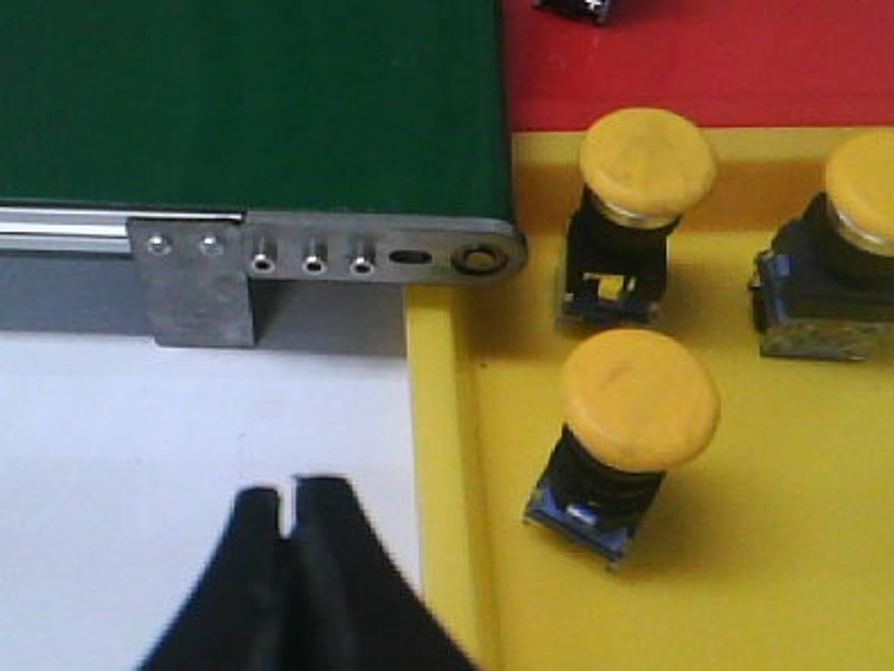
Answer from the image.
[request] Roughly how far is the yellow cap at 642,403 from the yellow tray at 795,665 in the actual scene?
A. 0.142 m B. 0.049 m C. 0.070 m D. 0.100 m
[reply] D
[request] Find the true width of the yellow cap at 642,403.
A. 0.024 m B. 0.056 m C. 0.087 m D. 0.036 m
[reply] D
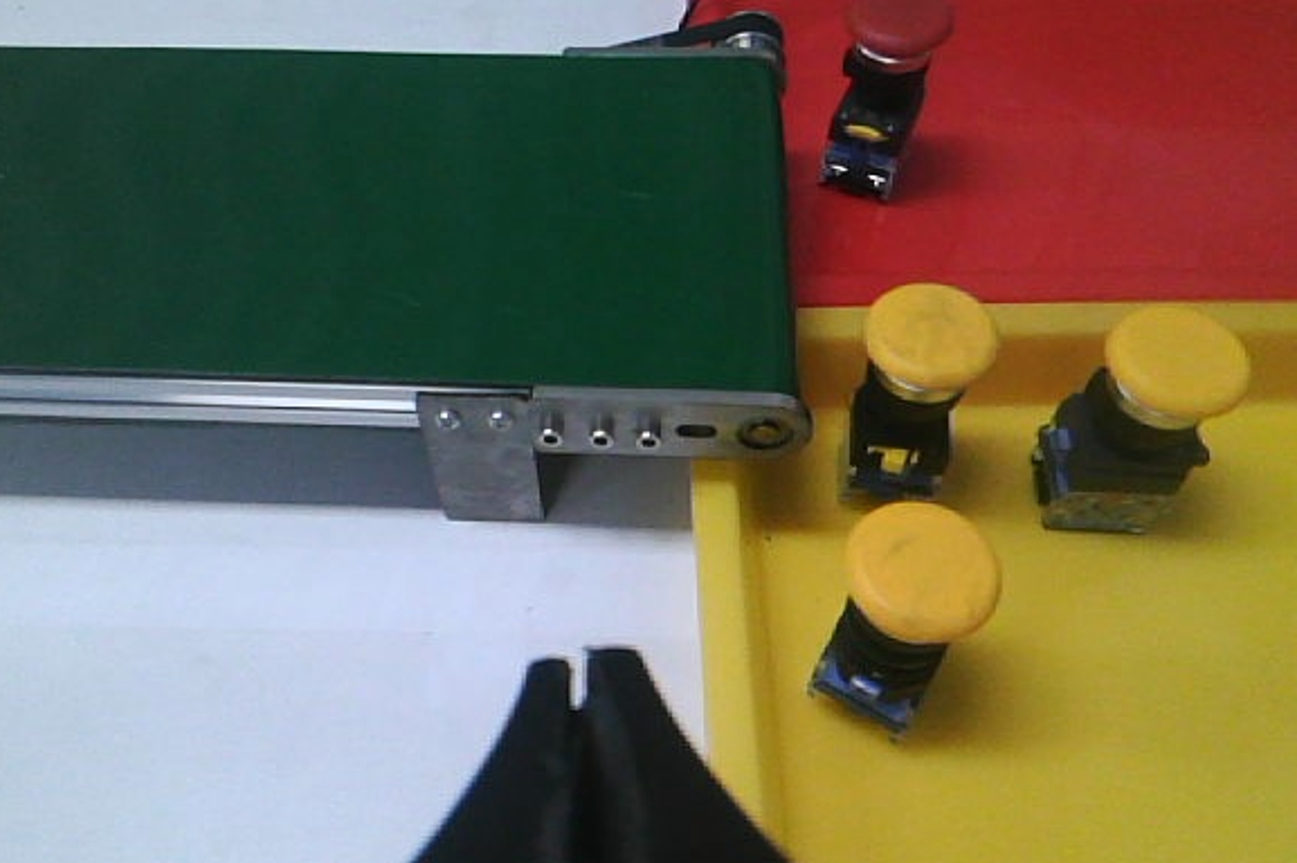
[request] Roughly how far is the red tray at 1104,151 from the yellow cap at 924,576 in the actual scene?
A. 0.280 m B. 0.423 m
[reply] A
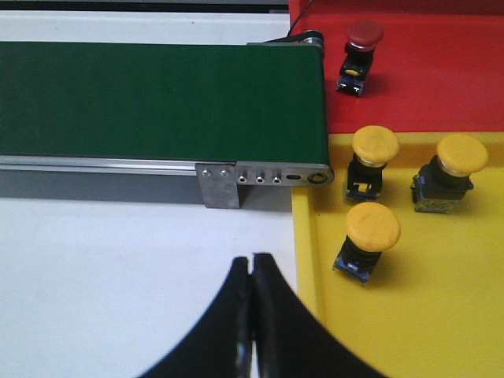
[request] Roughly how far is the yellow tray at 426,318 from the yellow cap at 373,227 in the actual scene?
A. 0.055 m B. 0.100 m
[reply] B
